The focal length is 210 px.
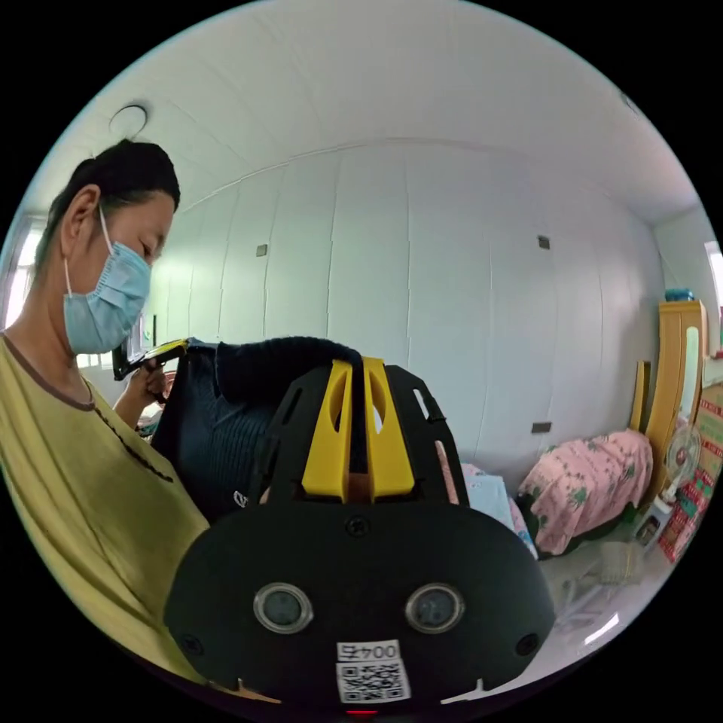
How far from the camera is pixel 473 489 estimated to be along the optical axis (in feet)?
3.324

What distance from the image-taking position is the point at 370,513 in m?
0.048

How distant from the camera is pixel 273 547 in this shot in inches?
1.53
